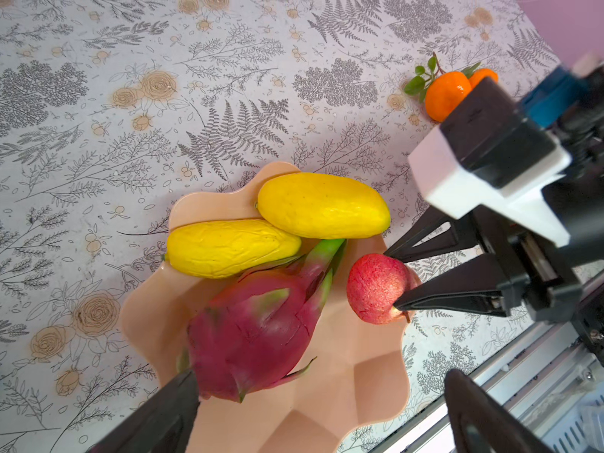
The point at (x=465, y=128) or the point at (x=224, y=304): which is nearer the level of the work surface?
the point at (x=224, y=304)
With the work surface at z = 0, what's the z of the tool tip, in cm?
approx. 18.7 cm
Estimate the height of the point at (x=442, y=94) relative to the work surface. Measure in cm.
approx. 3.5 cm
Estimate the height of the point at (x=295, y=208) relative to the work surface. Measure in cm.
approx. 8.0 cm
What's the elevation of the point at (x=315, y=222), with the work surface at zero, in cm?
approx. 7.7 cm
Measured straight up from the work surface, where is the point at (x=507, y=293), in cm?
approx. 16.7 cm
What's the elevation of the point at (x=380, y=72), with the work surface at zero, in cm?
approx. 0.0 cm
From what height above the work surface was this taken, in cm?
approx. 29.0 cm
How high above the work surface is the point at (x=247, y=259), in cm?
approx. 5.6 cm
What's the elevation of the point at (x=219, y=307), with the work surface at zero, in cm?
approx. 8.1 cm
